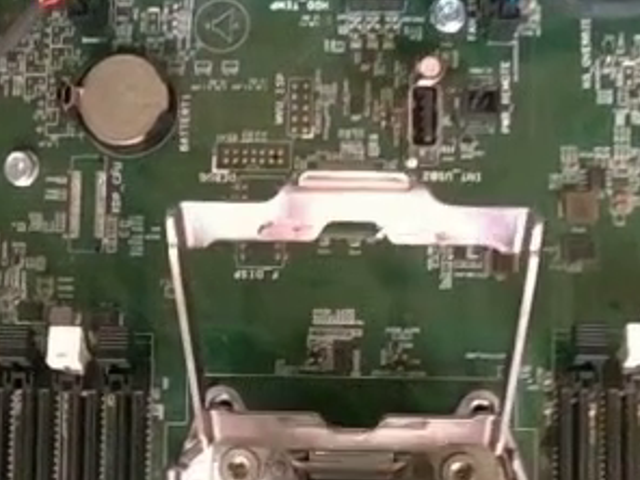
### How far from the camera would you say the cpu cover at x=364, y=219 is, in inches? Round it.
7 inches

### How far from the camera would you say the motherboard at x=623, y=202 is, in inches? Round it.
7 inches

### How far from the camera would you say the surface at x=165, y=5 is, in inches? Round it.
8 inches

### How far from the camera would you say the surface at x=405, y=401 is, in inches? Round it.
7 inches

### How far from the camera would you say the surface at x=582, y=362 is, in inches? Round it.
7 inches

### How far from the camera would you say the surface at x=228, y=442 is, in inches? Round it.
7 inches

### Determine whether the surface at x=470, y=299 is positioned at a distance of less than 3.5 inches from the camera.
nope

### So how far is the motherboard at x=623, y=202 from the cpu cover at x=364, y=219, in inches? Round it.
2 inches

